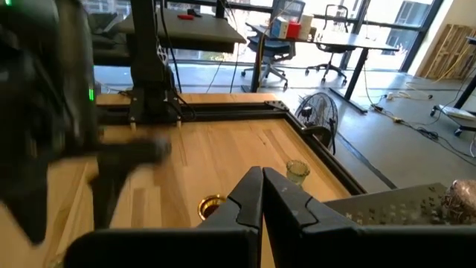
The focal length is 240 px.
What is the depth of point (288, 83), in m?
3.543
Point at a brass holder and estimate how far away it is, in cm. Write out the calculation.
Position in the image: (212, 201)
Edge pixels: (198, 214), (220, 194)
Apparent size = sqrt((220 - 198)^2 + (214 - 194)^2) = 30 px
Real size: about 2.6 cm
Distance from the camera = focal length * real size / apparent size = 240 * 2.6 / 30 = 20.8 cm
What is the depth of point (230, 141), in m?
0.587
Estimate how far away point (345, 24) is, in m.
3.868
